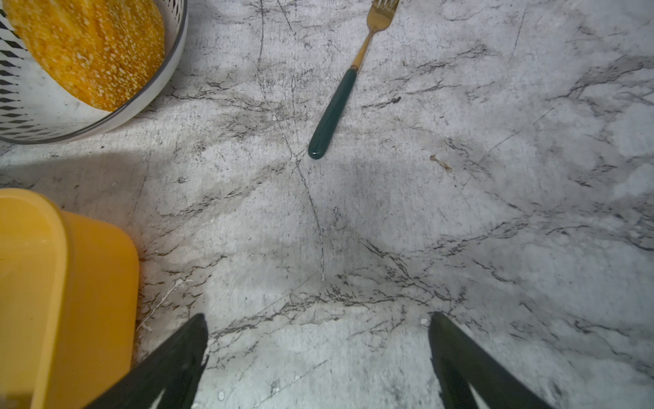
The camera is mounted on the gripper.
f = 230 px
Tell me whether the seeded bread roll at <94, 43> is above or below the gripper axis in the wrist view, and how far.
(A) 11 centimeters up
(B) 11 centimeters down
A
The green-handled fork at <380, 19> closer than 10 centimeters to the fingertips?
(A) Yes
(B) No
B
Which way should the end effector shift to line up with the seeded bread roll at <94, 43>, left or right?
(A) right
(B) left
B
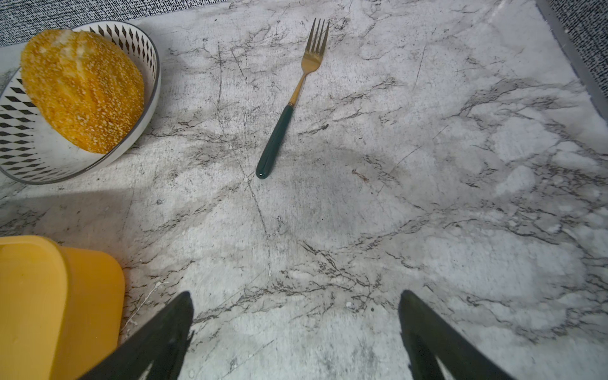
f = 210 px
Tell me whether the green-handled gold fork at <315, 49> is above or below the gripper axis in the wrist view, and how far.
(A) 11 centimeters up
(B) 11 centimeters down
A
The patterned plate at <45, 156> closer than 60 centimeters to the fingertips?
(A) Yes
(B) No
A
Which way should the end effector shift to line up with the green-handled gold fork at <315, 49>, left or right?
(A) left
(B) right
B
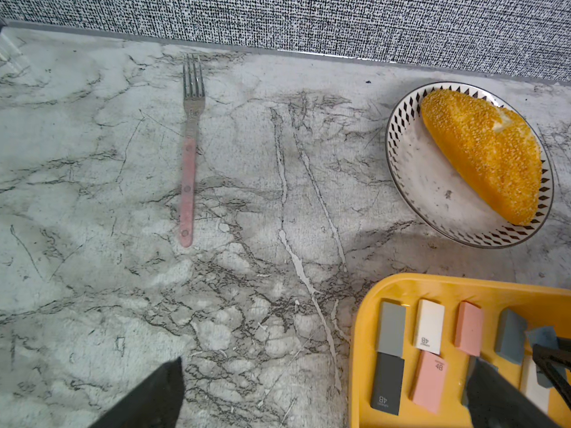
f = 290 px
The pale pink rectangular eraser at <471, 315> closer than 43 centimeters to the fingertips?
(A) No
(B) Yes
B
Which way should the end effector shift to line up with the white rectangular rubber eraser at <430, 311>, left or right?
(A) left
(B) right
B
